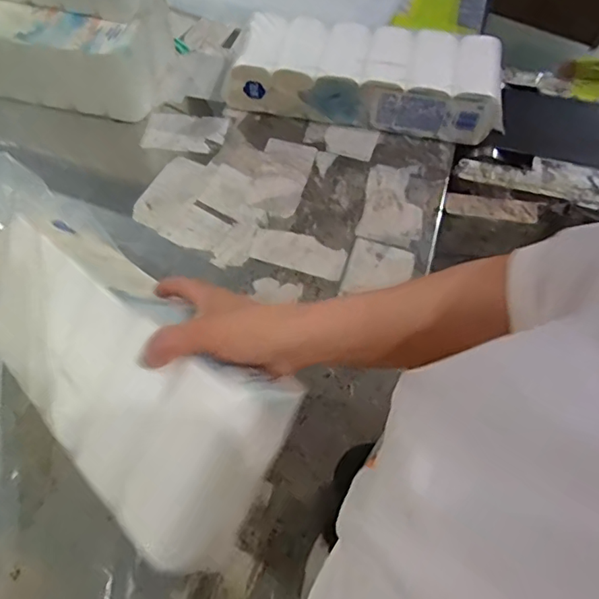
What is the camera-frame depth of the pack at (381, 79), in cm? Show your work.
Edges: (229, 65), (501, 92)
True size across the line of sight ~ 42.3 cm
Size in the image = sqrt((501 - 229)**2 + (92 - 65)**2) = 273 px
Focal length ~ 510 px
Distance = focal length * true size / size in the image = 510 * 42.3 / 273 = 79.0 cm
